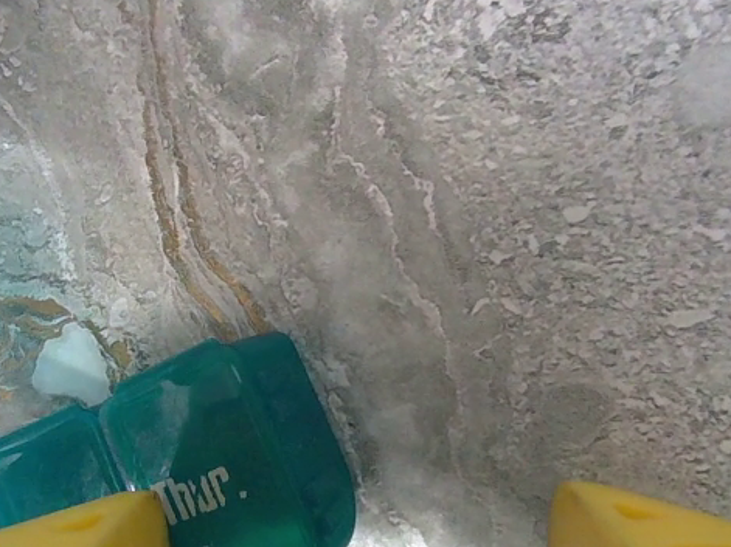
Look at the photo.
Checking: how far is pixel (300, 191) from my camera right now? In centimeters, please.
About 10.9 cm.

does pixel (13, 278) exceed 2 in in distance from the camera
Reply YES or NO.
YES

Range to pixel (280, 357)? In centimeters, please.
Depth: 9.7 cm.

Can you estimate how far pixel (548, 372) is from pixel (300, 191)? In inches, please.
Straight line: 2.1 in.

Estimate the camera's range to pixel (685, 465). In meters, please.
0.093 m or so.

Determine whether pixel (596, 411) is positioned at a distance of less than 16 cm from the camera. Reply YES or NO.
YES

